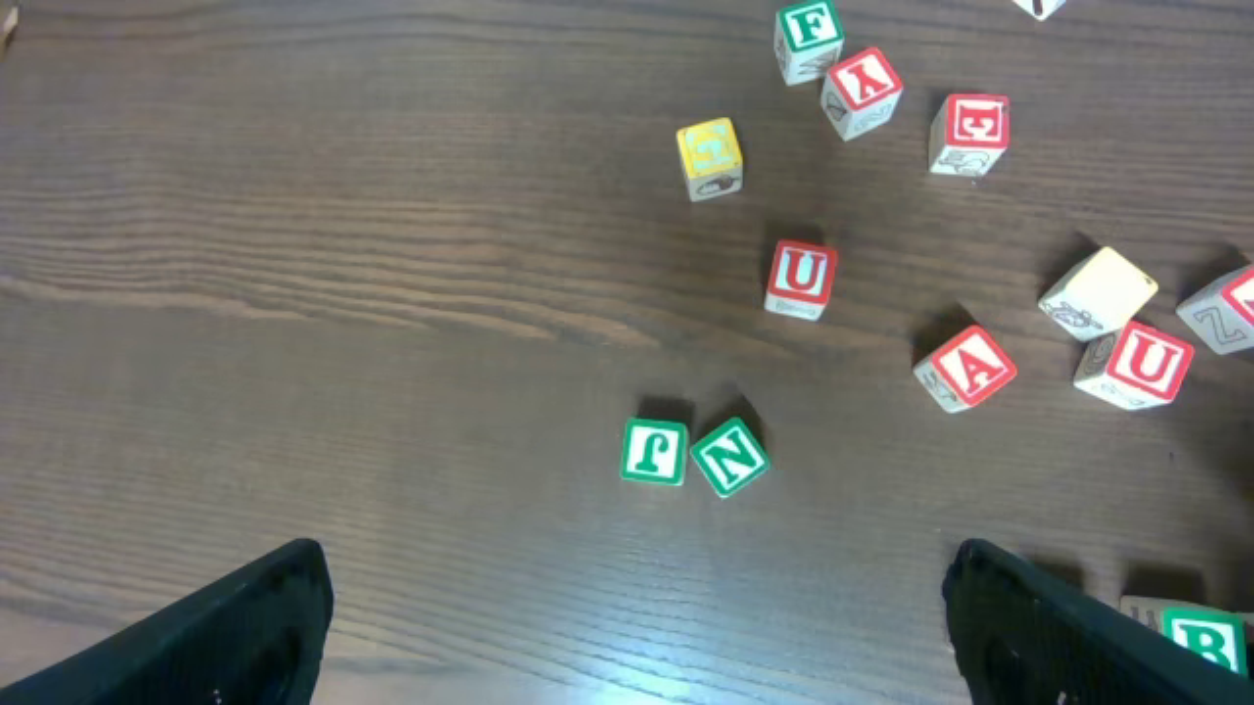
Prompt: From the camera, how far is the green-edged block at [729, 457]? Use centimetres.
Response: 30.8 cm

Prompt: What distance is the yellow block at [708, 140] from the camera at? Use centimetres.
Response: 34.4 cm

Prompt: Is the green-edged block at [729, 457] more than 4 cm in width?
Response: no

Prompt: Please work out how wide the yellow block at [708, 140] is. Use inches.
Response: 1.1 in

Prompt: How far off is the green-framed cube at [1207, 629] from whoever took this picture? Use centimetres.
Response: 26.5 cm

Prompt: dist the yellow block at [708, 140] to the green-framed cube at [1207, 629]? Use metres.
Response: 0.316 m

